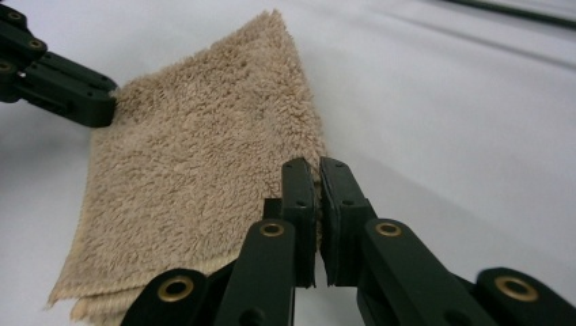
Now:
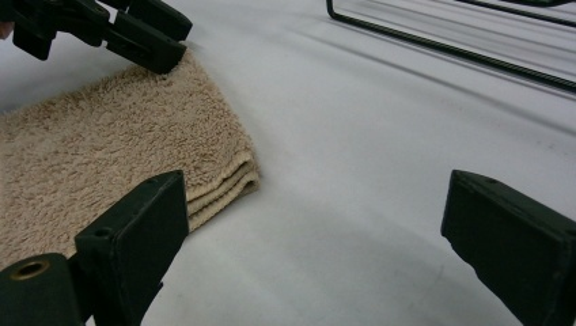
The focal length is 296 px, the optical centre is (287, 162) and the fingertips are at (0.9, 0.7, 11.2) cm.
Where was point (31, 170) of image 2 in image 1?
[115, 168]
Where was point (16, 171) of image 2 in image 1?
[103, 165]
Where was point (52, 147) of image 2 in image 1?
[138, 145]
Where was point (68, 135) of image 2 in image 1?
[154, 135]
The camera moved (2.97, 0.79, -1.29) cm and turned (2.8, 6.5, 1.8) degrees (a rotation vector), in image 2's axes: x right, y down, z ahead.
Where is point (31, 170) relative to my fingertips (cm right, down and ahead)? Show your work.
In image 1: (115, 168)
Lens distortion: small
Without the rotation = (115, 168) rotated by (-2.8, -6.5, -1.8) degrees = (67, 190)
Shift in x = 67 − 31 = 36 px
Pixels from centre = 67 − 287 = -220 px
Depth = (focal length × move right − pixels from centre × move ahead) ÷ shift = (296 × 2.97 − (-220) × (-1.29)) ÷ 36 = (879.12 − 283.8) ÷ 36 = 595.32 ÷ 36 = 16.5 cm
Right of the camera = (x − centre x) × depth ÷ focal length = (31 − 287) × 16.5 ÷ 296 = -14.3 cm
Down from the camera = (y − centre y) × depth ÷ focal length = (170 − 162) × 16.5 ÷ 296 = 0.4 cm
Offset = (right, down, depth) − fingertips = (-14.3, 0.4, 16.5) − (0.9, 0.7, 11.2) = (-15.2, -0.3, 5.3) cm
Between the fingers? no
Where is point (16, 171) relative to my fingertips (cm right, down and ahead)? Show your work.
In image 1: (103, 165)
Lens distortion: small
Without the rotation = (103, 165) rotated by (-2.8, -6.5, -1.8) degrees = (53, 187)
Shift in x = 53 − 16 = 37 px
Pixels from centre = 53 − 287 = -234 px
Depth = (focal length × move right − pixels from centre × move ahead) ÷ shift = (296 × 2.97 − (-234) × (-1.29)) ÷ 37 = (879.12 − 301.86) ÷ 37 = 577.26 ÷ 37 = 15.6 cm
Right of the camera = (x − centre x) × depth ÷ focal length = (16 − 287) × 15.6 ÷ 296 = -14.3 cm
Down from the camera = (y − centre y) × depth ÷ focal length = (171 − 162) × 15.6 ÷ 296 = 0.5 cm
Offset = (right, down, depth) − fingertips = (-14.3, 0.5, 15.6) − (0.9, 0.7, 11.2) = (-15.2, -0.2, 4.4) cm
Between the fingers? no
